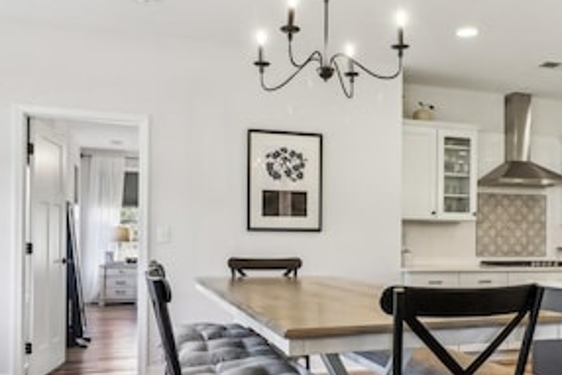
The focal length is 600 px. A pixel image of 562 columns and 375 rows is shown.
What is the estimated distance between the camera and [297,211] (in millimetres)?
4905

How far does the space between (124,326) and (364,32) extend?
4.95 meters

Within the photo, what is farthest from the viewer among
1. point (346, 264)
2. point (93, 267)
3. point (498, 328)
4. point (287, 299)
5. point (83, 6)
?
point (93, 267)

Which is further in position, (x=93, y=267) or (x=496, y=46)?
(x=93, y=267)

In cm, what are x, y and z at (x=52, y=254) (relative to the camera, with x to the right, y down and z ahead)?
(-184, 57, 515)

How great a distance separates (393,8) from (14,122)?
2.70 m

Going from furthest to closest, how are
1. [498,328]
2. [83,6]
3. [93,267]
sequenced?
[93,267] → [83,6] → [498,328]

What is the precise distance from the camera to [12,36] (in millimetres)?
4551

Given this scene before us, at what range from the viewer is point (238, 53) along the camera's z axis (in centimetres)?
489

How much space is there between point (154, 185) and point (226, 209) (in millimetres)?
562

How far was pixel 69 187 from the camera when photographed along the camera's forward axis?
615 cm

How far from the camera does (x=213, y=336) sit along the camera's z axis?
273 centimetres

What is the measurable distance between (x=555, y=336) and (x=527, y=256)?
15.3 feet

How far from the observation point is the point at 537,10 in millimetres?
3922

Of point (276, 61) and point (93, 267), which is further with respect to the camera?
point (93, 267)

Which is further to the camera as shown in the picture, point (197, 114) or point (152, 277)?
point (197, 114)

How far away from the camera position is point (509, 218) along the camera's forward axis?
6.08 metres

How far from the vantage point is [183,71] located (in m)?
4.81

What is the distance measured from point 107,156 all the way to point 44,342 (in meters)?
5.75

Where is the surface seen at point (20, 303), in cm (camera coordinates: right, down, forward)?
(-180, 83, 440)

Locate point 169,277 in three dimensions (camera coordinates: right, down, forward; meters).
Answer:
(-0.82, 0.70, 4.64)

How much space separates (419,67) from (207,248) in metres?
2.42

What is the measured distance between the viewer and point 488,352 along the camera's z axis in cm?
148
